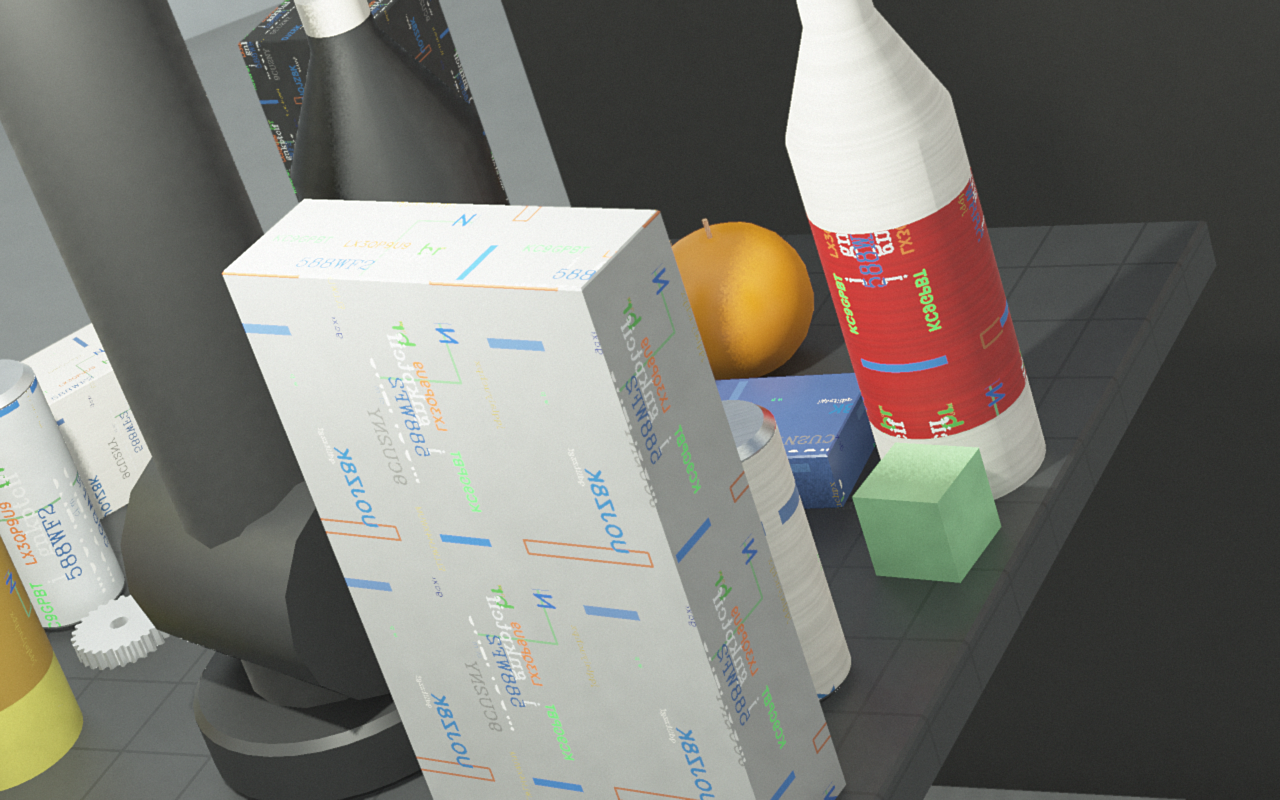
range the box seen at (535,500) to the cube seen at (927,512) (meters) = 0.25
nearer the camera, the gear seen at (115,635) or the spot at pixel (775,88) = gear seen at (115,635)
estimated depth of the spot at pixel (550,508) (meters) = 1.32
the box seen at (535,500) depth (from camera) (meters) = 1.32
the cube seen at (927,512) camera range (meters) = 1.50
